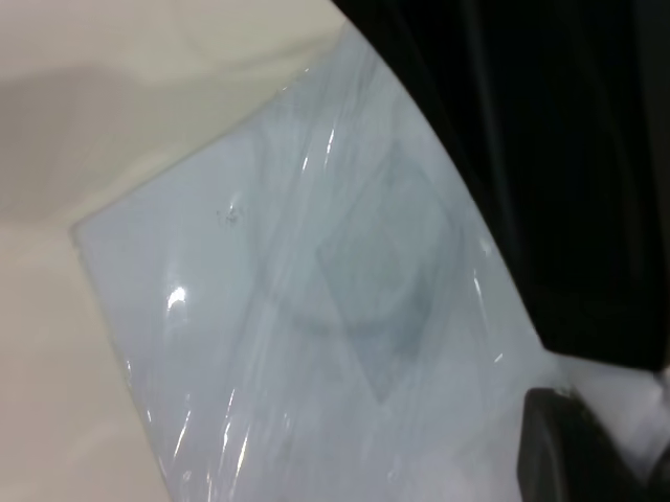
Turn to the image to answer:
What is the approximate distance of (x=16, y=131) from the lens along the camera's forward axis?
409mm

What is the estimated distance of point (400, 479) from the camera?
0.876ft

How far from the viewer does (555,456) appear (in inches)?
3.79

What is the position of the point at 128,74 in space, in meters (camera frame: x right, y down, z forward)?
(-0.128, -0.116, 0.408)

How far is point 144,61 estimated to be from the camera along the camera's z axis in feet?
1.342

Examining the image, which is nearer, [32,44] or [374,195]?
[374,195]

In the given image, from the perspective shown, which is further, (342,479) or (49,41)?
(49,41)

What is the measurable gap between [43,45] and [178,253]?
20.7 cm

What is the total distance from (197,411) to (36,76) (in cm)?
26.5

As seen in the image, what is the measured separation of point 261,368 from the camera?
0.996ft

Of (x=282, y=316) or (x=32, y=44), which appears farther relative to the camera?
(x=32, y=44)

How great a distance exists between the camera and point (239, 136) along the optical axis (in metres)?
0.365

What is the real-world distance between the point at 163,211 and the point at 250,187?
5.2 cm

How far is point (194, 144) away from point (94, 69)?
10.4 centimetres

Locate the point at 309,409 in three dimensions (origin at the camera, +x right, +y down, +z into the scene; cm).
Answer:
(-0.9, 7.0, 29.0)

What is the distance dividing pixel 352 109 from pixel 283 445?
183mm

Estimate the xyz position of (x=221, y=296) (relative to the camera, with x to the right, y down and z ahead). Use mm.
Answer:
(-55, 21, 325)

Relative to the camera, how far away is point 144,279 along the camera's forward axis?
0.339 meters

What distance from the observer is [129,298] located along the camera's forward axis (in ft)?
1.102

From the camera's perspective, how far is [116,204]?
36.6 centimetres

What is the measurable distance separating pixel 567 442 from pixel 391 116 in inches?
10.58
